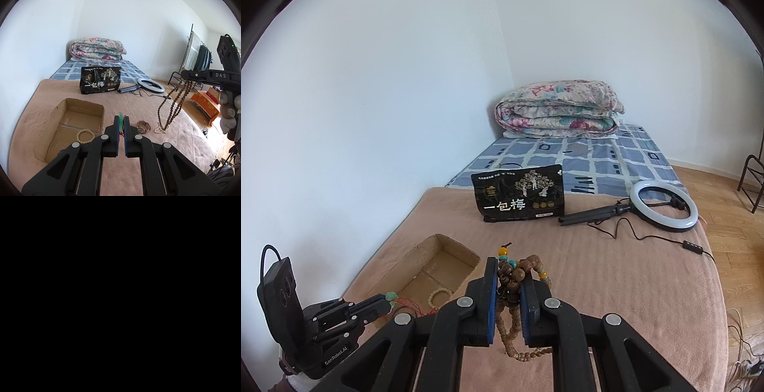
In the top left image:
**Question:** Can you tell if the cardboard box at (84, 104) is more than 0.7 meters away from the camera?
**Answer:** nope

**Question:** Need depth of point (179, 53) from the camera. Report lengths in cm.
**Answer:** Around 184.0 centimeters.

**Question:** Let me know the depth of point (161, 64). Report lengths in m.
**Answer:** Roughly 1.935 meters.

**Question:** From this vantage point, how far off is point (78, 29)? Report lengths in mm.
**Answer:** 1136 millimeters from the camera.

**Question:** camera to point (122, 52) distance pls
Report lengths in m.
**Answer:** About 1.144 meters from the camera.

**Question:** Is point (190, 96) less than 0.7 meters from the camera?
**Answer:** nope

